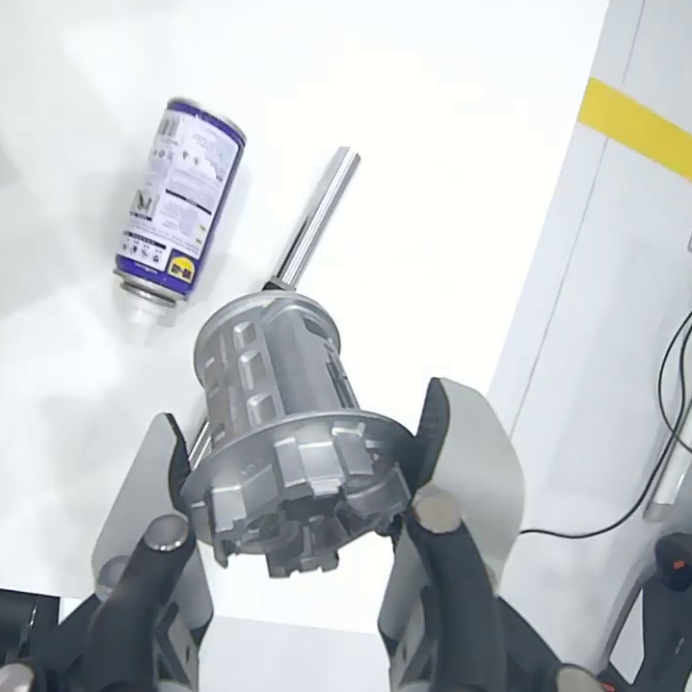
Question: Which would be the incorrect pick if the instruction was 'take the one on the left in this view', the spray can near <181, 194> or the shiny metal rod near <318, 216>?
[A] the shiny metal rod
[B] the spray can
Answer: A

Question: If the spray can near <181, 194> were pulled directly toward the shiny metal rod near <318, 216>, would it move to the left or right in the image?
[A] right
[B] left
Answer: A

